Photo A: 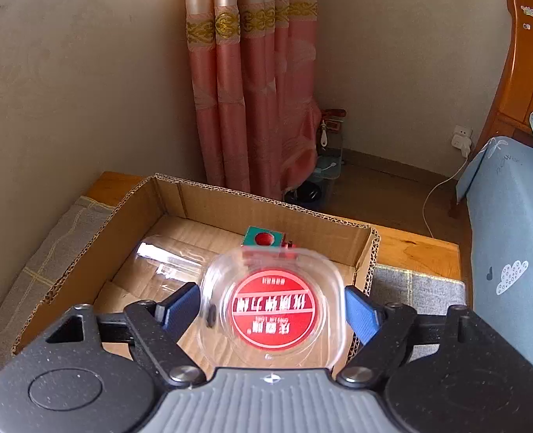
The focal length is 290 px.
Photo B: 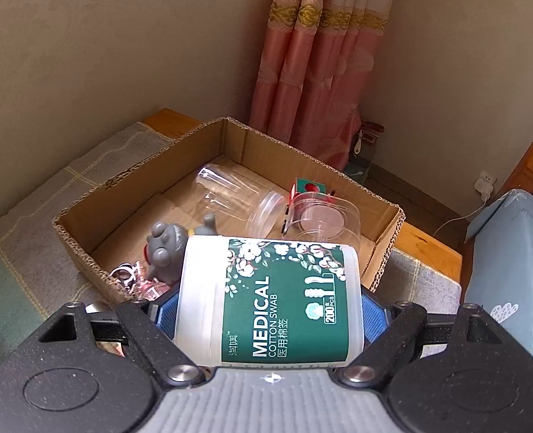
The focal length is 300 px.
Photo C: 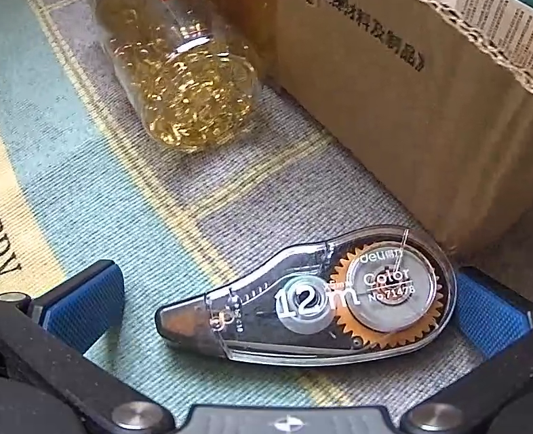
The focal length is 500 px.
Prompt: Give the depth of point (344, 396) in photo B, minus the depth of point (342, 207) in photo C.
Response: -121 millimetres

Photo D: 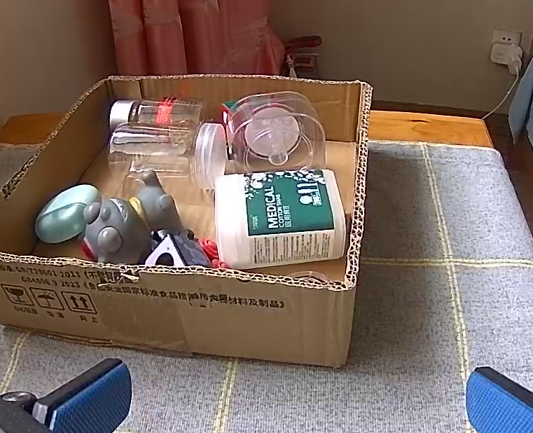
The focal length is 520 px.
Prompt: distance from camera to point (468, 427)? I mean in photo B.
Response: ~33 millimetres

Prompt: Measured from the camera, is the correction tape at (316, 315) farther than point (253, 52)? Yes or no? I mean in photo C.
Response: No

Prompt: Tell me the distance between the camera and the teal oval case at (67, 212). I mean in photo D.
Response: ~364 millimetres

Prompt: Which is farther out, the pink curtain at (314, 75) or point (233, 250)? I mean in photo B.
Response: The pink curtain at (314, 75)

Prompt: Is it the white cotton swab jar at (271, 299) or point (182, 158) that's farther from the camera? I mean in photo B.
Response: Point (182, 158)

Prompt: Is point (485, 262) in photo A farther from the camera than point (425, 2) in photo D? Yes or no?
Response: No

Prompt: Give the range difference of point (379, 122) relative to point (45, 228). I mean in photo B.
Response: ~934 millimetres

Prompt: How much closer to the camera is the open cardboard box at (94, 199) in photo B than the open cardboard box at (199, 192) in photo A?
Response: 57 millimetres

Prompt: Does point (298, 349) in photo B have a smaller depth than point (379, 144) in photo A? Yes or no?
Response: Yes

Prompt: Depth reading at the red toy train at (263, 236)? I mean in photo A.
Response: ~269 millimetres

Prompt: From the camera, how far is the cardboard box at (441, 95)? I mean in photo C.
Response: ~117 millimetres

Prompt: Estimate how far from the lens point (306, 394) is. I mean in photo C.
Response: ~137 millimetres

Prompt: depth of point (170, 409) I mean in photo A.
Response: ~44 millimetres

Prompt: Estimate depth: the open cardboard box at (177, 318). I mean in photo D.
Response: ~298 millimetres

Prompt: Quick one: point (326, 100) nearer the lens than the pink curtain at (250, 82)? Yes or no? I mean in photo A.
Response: No

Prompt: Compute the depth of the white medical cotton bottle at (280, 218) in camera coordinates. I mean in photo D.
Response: ~331 millimetres

